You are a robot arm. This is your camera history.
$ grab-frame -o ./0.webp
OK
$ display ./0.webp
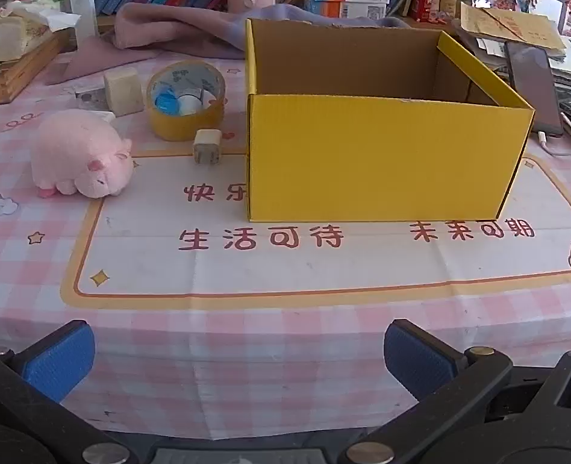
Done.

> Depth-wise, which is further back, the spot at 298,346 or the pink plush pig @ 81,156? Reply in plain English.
Of the spot at 298,346 and the pink plush pig @ 81,156, the one sitting further away is the pink plush pig @ 81,156.
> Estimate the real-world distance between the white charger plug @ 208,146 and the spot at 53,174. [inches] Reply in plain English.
The 3D distance between the white charger plug @ 208,146 and the spot at 53,174 comes to 6.0 inches.
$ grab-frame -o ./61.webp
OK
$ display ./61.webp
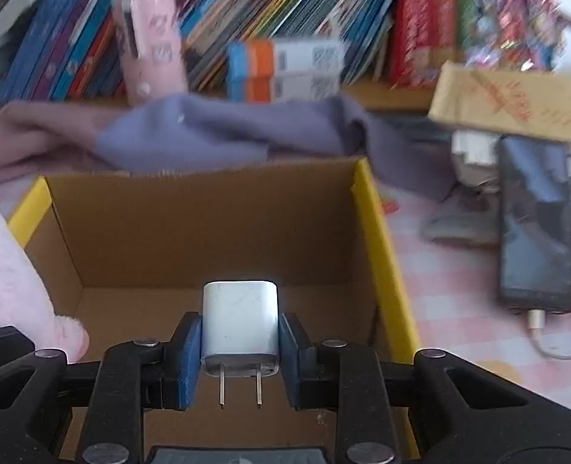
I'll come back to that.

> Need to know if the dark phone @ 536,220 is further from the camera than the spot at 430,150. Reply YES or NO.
NO
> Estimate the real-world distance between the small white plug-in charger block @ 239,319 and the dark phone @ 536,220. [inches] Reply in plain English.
A string stretched from the small white plug-in charger block @ 239,319 to the dark phone @ 536,220 would measure 12.5 inches.
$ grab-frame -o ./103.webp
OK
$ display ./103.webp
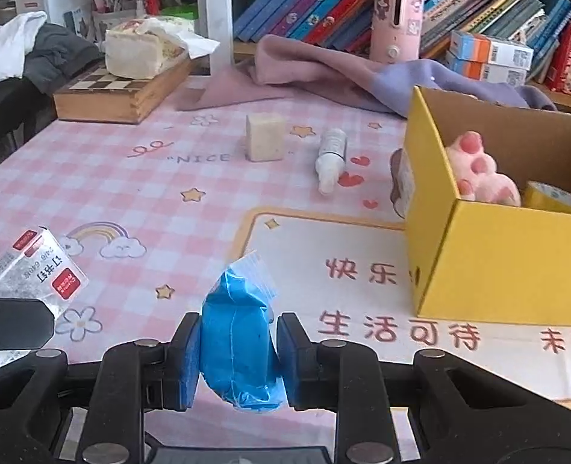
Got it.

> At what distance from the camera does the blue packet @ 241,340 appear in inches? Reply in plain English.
From the lens, the blue packet @ 241,340 is about 5.3 inches away.
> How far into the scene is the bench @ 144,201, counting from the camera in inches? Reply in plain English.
The distance between the camera and the bench @ 144,201 comes out to 18.5 inches.
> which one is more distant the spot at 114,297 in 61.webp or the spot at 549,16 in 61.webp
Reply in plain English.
Between the spot at 114,297 in 61.webp and the spot at 549,16 in 61.webp, the more distant from the lens is the spot at 549,16 in 61.webp.
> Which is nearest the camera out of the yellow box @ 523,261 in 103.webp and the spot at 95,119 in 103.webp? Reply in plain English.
Between the spot at 95,119 in 103.webp and the yellow box @ 523,261 in 103.webp, the nearer to the camera turns out to be the yellow box @ 523,261 in 103.webp.
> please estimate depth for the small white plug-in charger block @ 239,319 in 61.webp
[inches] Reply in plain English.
Relative to the camera, the small white plug-in charger block @ 239,319 in 61.webp sits at a depth of 5.4 inches.
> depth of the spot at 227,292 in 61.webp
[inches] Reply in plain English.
The camera sees the spot at 227,292 in 61.webp at a depth of 5.7 inches.
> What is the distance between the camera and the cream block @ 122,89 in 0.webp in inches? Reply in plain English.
Along the camera's viewing axis, the cream block @ 122,89 in 0.webp is 19.9 inches out.
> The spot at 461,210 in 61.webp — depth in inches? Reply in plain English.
Measured from the camera, the spot at 461,210 in 61.webp is 17.6 inches away.
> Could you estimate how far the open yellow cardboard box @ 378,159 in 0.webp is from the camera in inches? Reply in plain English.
The camera sees the open yellow cardboard box @ 378,159 in 0.webp at a depth of 13.8 inches.
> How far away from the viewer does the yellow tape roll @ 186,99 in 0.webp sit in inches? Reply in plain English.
Looking through the camera, the yellow tape roll @ 186,99 in 0.webp is about 19.5 inches away.
